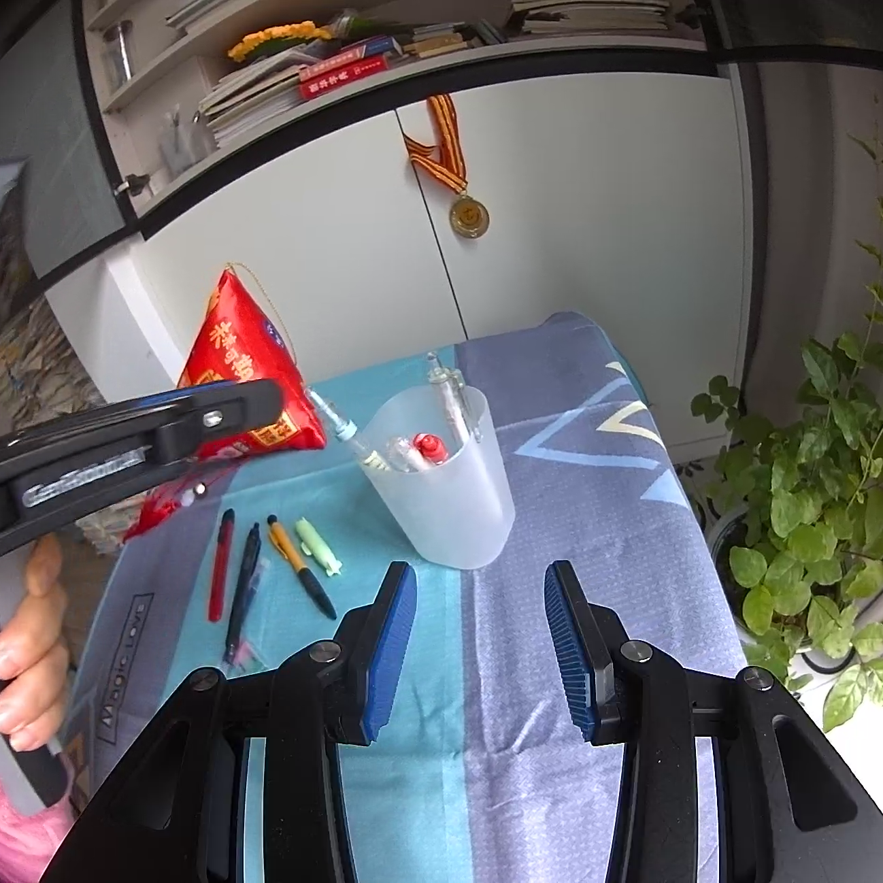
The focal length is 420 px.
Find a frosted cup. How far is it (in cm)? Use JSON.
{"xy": [453, 509], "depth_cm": 21.6}
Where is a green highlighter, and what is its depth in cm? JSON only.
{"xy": [313, 546], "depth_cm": 28.9}
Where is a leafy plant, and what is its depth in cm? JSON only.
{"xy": [820, 534], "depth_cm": 29.5}
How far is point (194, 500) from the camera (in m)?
0.388
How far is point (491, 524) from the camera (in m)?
0.240
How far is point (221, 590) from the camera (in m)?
0.285
